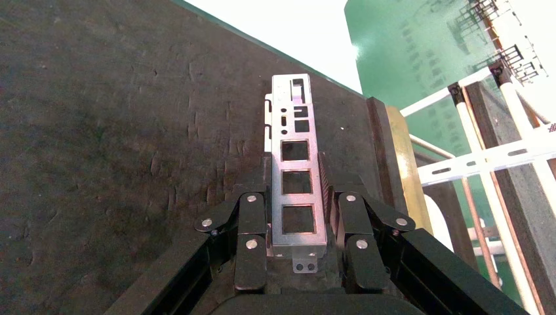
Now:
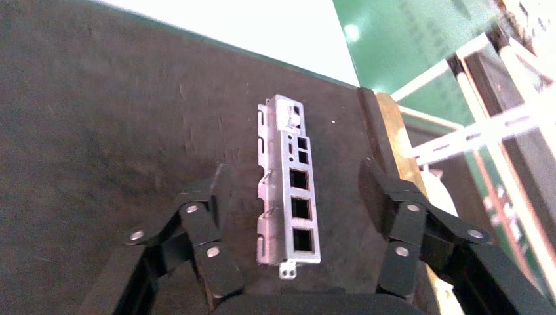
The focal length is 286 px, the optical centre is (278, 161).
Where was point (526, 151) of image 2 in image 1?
[517, 185]
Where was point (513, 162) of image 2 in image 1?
[504, 195]
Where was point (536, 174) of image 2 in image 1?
[525, 209]
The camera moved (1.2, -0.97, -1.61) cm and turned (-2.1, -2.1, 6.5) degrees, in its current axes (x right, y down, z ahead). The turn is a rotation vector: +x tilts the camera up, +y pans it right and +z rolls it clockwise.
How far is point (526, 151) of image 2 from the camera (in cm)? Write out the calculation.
Match in image 1: (517, 185)
Lens distortion: small
With the camera's turn undone = (517, 185) rotated by (2.1, 2.1, -6.5) degrees = (536, 146)
Shift in x = 536 - 526 = 10 px
Pixels from centre = 536 - 278 = 258 px
Depth = (focal length * move right - pixels from centre * move ahead) / shift = (286 * 1.2 - 258 * (-1.61)) / 10 = (343.2 - (-415.38)) / 10 = 758.58 / 10 = 75.9 cm
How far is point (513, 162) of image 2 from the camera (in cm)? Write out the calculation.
Match in image 1: (504, 195)
Lens distortion: small
With the camera's turn undone = (504, 195) rotated by (2.1, 2.1, -6.5) degrees = (523, 158)
Shift in x = 523 - 513 = 10 px
Pixels from centre = 523 - 278 = 245 px
Depth = (focal length * move right - pixels from centre * move ahead) / shift = (286 * 1.2 - 245 * (-1.61)) / 10 = (343.2 - (-394.45)) / 10 = 737.65 / 10 = 73.8 cm
